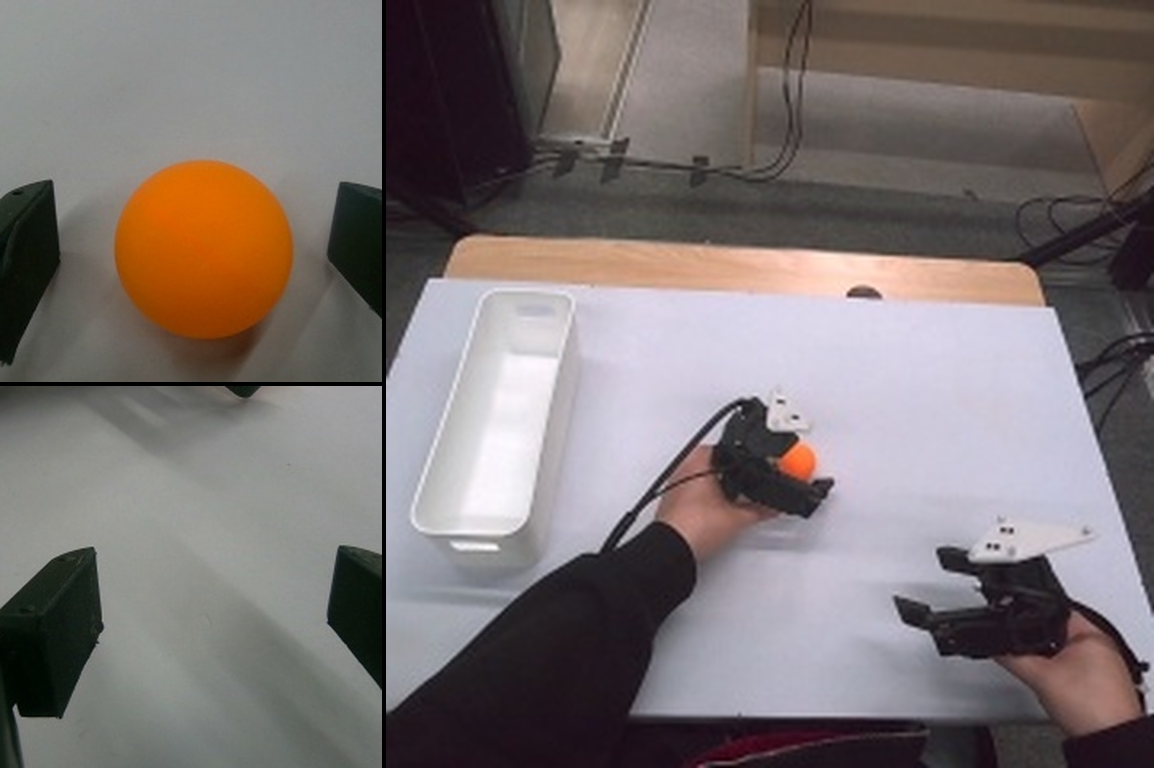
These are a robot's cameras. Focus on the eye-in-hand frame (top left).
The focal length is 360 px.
required jaw opening for the ball at pixel (204, 248): 0.04 metres
the ball at pixel (204, 248) camera range: 0.07 metres
